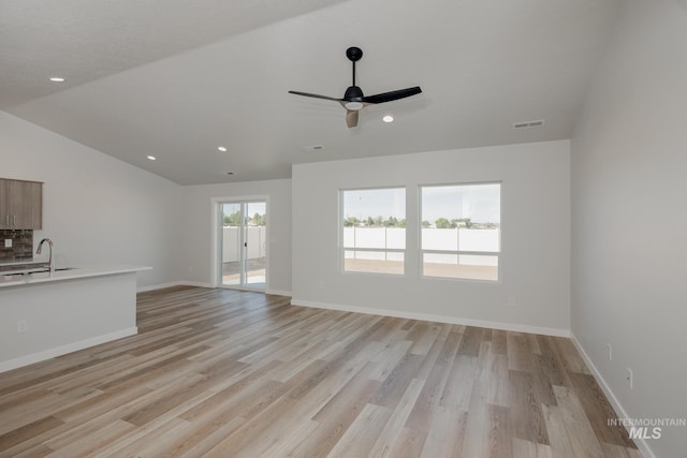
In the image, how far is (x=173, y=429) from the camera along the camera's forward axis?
2344 mm

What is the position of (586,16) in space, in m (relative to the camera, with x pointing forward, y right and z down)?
(2.58, 1.94, -1.69)

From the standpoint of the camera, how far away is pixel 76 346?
389cm

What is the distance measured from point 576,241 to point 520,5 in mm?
2820

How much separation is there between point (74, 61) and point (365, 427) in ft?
15.3

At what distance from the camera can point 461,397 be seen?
2840mm

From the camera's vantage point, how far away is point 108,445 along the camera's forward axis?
7.08 ft

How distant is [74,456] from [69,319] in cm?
241

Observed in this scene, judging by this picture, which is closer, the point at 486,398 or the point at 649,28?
the point at 649,28

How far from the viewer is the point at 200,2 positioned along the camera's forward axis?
2572mm

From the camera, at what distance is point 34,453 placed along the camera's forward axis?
2.08 m

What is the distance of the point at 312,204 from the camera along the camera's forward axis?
6.14m

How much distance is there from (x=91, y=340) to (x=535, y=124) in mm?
6189

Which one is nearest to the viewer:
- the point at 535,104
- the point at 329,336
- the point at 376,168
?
the point at 535,104

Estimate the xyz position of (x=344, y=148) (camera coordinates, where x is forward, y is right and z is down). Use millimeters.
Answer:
(5363, 9, -1332)

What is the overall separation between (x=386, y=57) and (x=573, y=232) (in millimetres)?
3221

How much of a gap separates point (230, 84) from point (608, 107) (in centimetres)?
389

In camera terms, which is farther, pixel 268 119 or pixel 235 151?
pixel 235 151

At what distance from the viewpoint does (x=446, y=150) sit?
5.07 m

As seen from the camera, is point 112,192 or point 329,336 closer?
point 329,336

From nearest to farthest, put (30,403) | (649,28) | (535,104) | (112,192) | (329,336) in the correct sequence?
(649,28) < (30,403) < (535,104) < (329,336) < (112,192)

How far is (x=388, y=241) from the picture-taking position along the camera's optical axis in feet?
18.6

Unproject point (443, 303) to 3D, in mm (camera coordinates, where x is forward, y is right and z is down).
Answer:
(5098, 1578, 1165)
